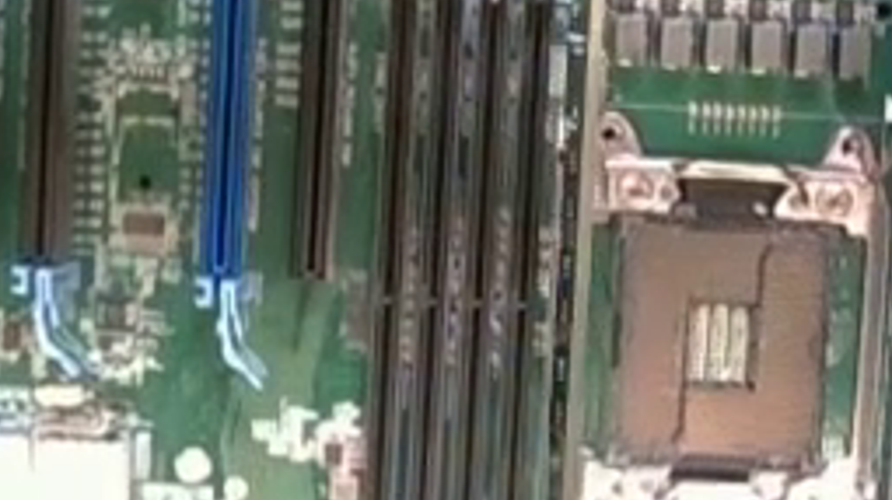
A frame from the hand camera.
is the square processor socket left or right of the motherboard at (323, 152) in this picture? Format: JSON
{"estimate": "right"}
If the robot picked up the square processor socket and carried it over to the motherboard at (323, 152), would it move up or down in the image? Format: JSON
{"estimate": "up"}
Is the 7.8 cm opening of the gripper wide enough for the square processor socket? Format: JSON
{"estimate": true}
